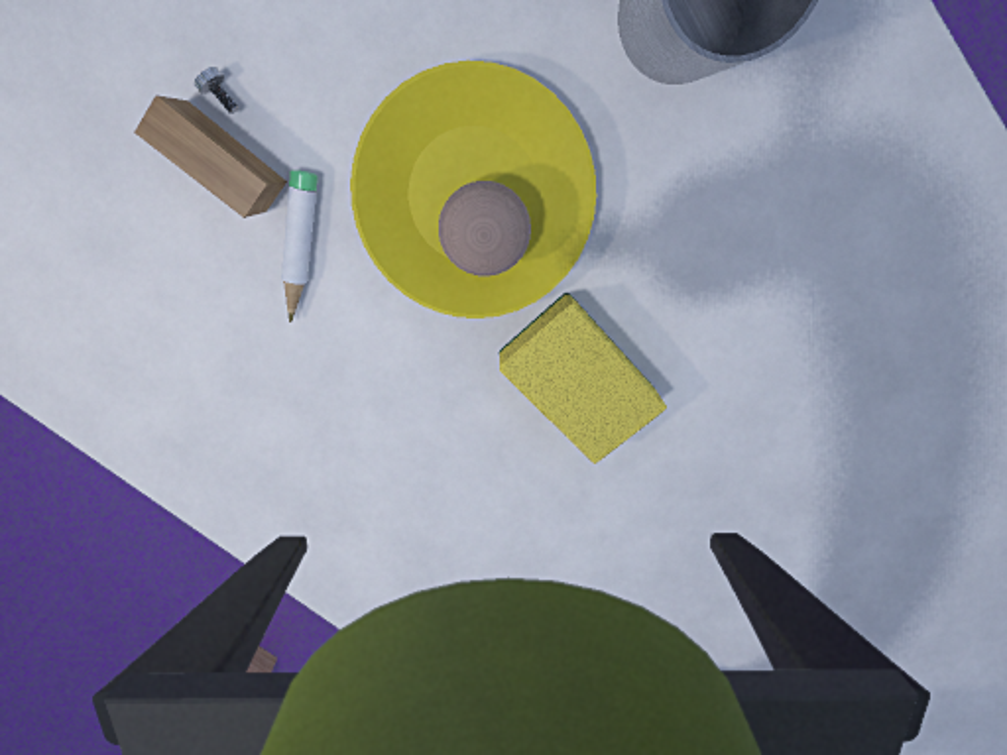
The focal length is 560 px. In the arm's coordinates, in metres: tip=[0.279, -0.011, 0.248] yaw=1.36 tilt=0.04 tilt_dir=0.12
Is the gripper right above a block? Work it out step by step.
Block: at (209, 156)
Spot straight below the gripper: (500, 290)
Offset right in the picture: about -0.187 m
Offset up in the picture: about 0.094 m
Picture right, in the arm's axes = (cos(yaw), sin(yaw)) = (cos(1.36), sin(1.36)) = (0.209, 0.978)
Picture up, in the arm's axes = (-sin(yaw), cos(yaw)) = (-0.978, 0.209)
Move = offset right * picture right + offset up * picture up = -0.187 * (0.209, 0.978) + 0.094 * (-0.978, 0.209) = (-0.131, -0.163) m
New position = tip + move = (0.279, -0.011) + (-0.131, -0.163) = (0.148, -0.174) m
Length of the move = sqrt((-0.131)^2 + (-0.163)^2) = 0.209 m
Lined up (within 0.02 m)? 0.209 >= 0.02, so no
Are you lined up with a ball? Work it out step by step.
Ball: at (484, 229)
Spot straight below the gripper: (500, 290)
Offset right in the picture: about -0.010 m
Offset up in the picture: about 0.051 m
Picture right, in the arm's axes = (cos(yaw), sin(yaw)) = (cos(1.36), sin(1.36)) = (0.209, 0.978)
Picture up, in the arm's axes = (-sin(yaw), cos(yaw)) = (-0.978, 0.209)
Move = offset right * picture right + offset up * picture up = -0.010 * (0.209, 0.978) + 0.051 * (-0.978, 0.209) = (-0.052, 0.001) m
New position = tip + move = (0.279, -0.011) + (-0.052, 0.001) = (0.227, -0.010) m
Length of the move = sqrt((-0.052)^2 + 0.001^2) = 0.052 m
Lined up (within 0.02 m)? 0.052 >= 0.02, so no
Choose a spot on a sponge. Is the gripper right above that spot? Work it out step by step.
Sponge: at (581, 380)
Spot straight below the gripper: (500, 290)
Offset right in the picture: about 0.059 m
Offset up in the picture: about -0.063 m
Picture right, in the arm's axes = (cos(yaw), sin(yaw)) = (cos(1.36), sin(1.36)) = (0.209, 0.978)
Picture up, in the arm's axes = (-sin(yaw), cos(yaw)) = (-0.978, 0.209)
Move = offset right * picture right + offset up * picture up = 0.059 * (0.209, 0.978) + (-0.063) * (-0.978, 0.209) = (0.074, 0.045) m
New position = tip + move = (0.279, -0.011) + (0.074, 0.045) = (0.353, 0.034) m
Length of the move = sqrt(0.074^2 + 0.045^2) = 0.087 m
Lined up (within 0.02 m)? 0.087 >= 0.02, so no
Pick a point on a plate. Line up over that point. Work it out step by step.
Plate: at (457, 148)
Spot straight below the gripper: (500, 290)
Offset right in the picture: about -0.030 m
Offset up in the picture: about 0.098 m
Picture right, in the arm's axes = (cos(yaw), sin(yaw)) = (cos(1.36), sin(1.36)) = (0.209, 0.978)
Picture up, in the arm's axes = (-sin(yaw), cos(yaw)) = (-0.978, 0.209)
Move = offset right * picture right + offset up * picture up = -0.030 * (0.209, 0.978) + 0.098 * (-0.978, 0.209) = (-0.102, -0.009) m
New position = tip + move = (0.279, -0.011) + (-0.102, -0.009) = (0.177, -0.020) m
Length of the move = sqrt((-0.102)^2 + (-0.009)^2) = 0.102 m
Lined up to begin with (within 0.02 m)? 0.102 >= 0.02, so no
